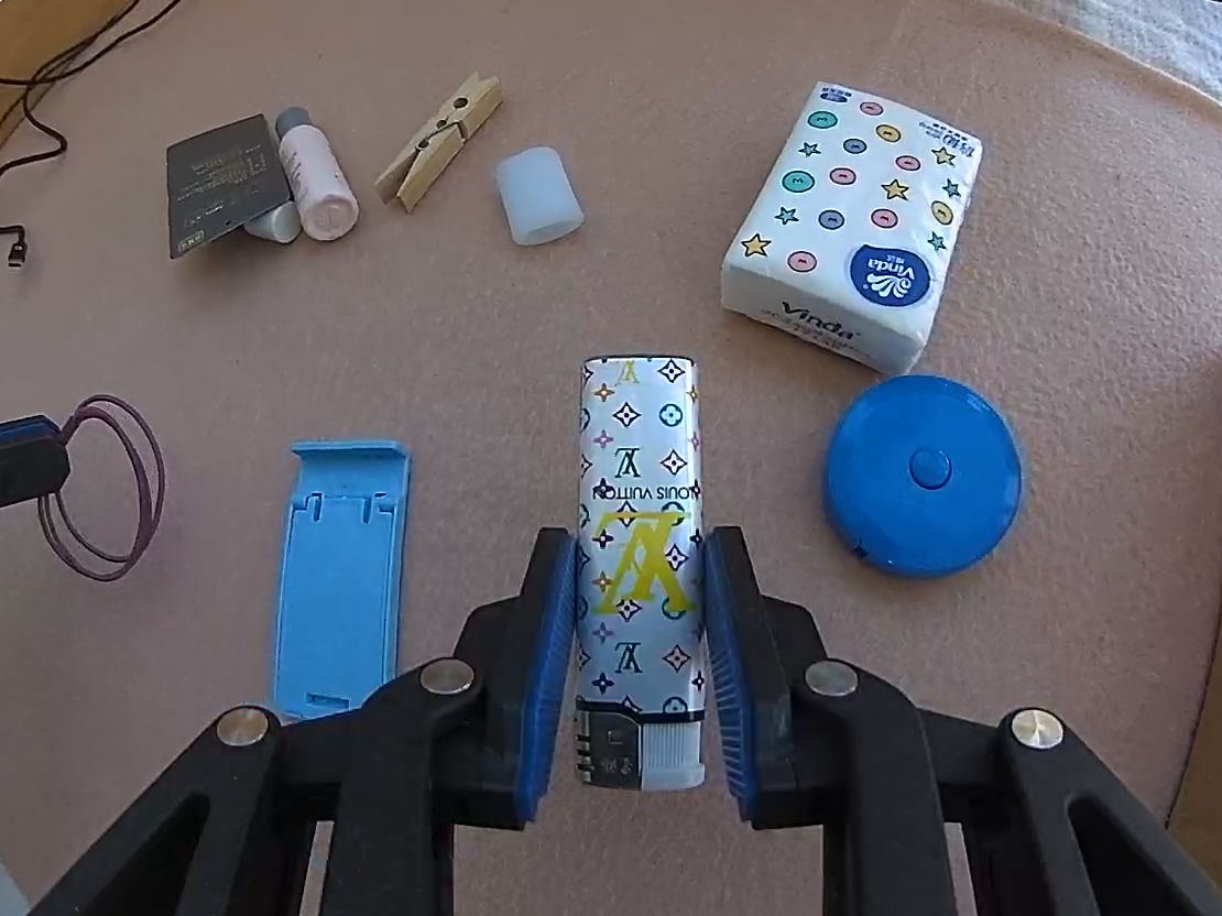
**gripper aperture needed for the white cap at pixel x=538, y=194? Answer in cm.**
Approximately 2.2 centimeters

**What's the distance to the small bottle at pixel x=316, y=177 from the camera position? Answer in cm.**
Approximately 20.5 centimeters

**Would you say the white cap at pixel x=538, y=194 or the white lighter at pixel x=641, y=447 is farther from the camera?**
The white cap

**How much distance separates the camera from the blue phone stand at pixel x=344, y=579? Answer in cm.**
Approximately 16.2 centimeters

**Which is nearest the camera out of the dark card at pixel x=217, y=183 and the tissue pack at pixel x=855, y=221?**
The tissue pack

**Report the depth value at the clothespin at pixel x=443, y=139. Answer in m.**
Approximately 0.215 meters

